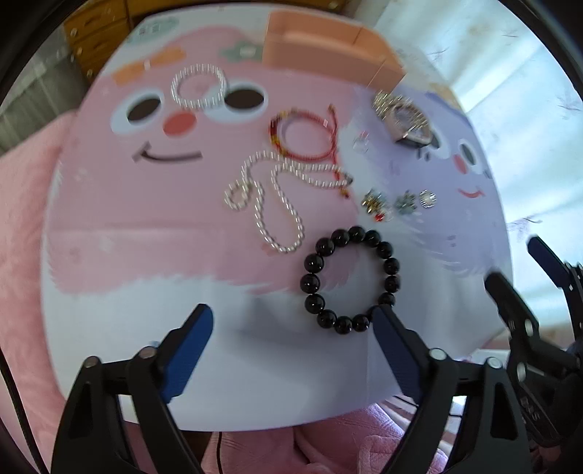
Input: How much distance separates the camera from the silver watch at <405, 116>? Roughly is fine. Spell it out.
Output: two hundred twenty-eight millimetres
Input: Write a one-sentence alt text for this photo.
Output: A black robotic gripper hovers over a small table with a printed cartoon face, where bracelets, a watch and little trinkets are spread out near a peach tray.
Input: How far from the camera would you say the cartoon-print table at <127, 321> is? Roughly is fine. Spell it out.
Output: one hundred forty-one millimetres
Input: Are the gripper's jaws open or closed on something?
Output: Open, holding nothing
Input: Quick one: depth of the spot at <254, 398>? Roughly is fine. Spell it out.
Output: one hundred fifty-one millimetres
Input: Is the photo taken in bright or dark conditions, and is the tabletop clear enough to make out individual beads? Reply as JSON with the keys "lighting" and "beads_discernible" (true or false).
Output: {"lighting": "bright", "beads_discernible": true}
